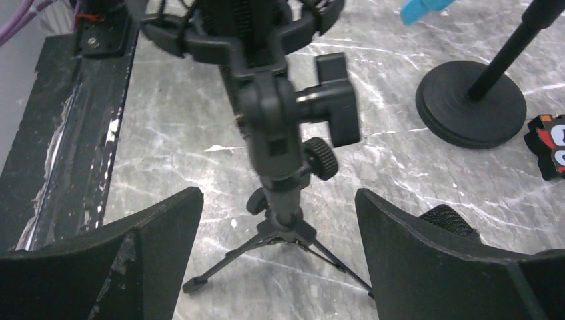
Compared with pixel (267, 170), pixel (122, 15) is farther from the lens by 31.1 cm.
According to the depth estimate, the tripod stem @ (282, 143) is 8.8 cm from the camera.
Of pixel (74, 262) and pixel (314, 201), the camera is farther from pixel (314, 201).
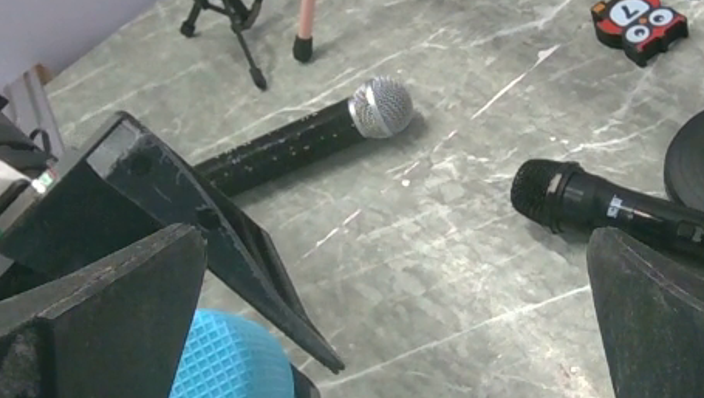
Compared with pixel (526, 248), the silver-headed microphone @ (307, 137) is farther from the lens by 10.6 cm.
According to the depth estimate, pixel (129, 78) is 81.3 cm from the camera.
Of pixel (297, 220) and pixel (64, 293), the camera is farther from pixel (297, 220).
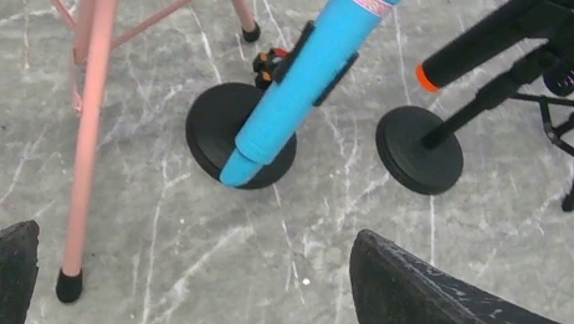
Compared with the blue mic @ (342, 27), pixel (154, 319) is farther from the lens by 7.9 cm.
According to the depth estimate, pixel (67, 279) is 38.2 cm from the camera.
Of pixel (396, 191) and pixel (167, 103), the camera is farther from pixel (396, 191).
